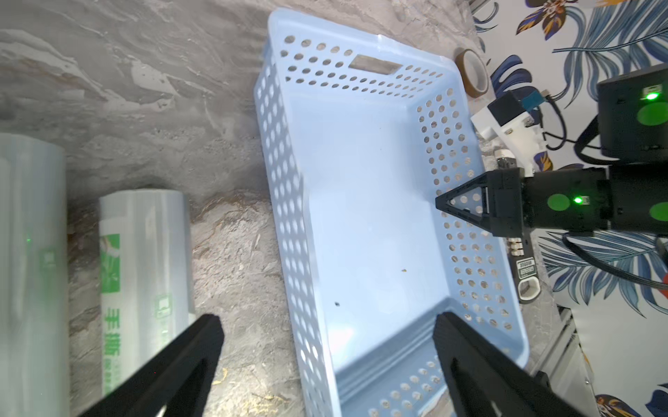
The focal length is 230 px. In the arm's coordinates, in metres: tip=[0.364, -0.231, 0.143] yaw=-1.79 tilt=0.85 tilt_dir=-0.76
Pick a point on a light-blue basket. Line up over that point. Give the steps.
Light-blue basket: pixel (370, 142)
Going straight down, the gripper lands at: (253, 290)
Gap right in the picture ≈ 0.133 m
Gap up in the picture ≈ 0.162 m
Picture right, in the arm's axes = (cos(yaw), sin(yaw)) = (cos(-1.79), sin(-1.79)) = (-0.217, -0.976)
Picture up, in the arm's axes = (-sin(yaw), cos(yaw)) = (0.976, -0.217)
Move = gap right * picture right + gap up * picture up = 0.133 * (-0.217, -0.976) + 0.162 * (0.976, -0.217) = (0.129, -0.165) m
Target = tip + move = (0.364, -0.231) + (0.129, -0.165) = (0.493, -0.396) m
Distance to move = sqrt(0.129^2 + (-0.165)^2) = 0.209 m
Lined up already (within 0.02 m)? 0.209 >= 0.02, so no
